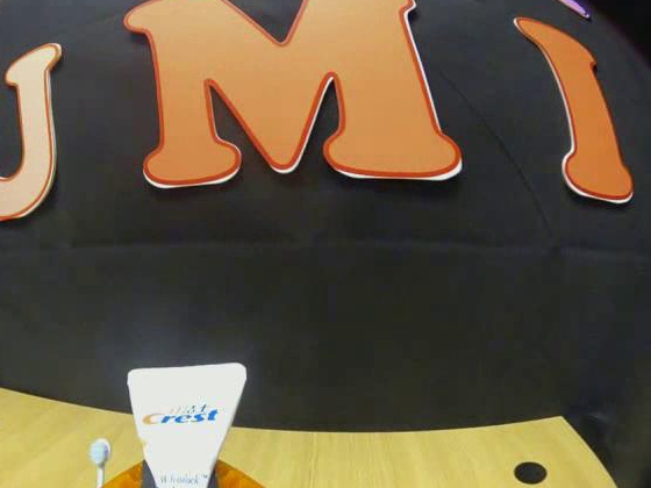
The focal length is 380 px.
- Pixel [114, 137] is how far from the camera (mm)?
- 376 mm
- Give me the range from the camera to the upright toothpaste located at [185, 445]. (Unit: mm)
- 110 mm
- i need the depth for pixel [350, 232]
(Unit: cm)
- 40.0 cm
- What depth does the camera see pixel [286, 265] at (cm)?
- 40.9 cm
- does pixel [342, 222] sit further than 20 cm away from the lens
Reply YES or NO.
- YES
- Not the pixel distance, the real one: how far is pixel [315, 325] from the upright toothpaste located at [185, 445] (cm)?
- 32.1 cm
